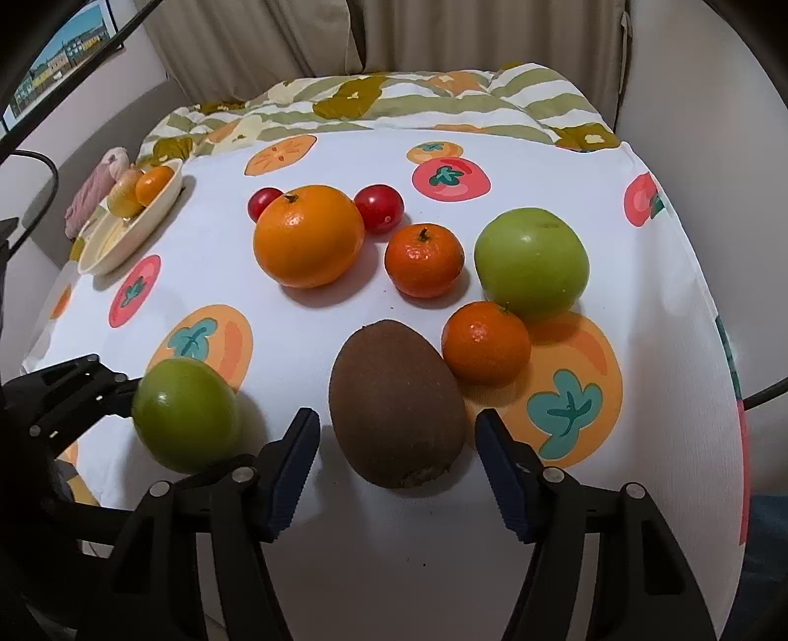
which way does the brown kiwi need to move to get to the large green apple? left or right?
Right.
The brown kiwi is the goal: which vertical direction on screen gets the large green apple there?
Down.
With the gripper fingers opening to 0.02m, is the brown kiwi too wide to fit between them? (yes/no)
Yes.
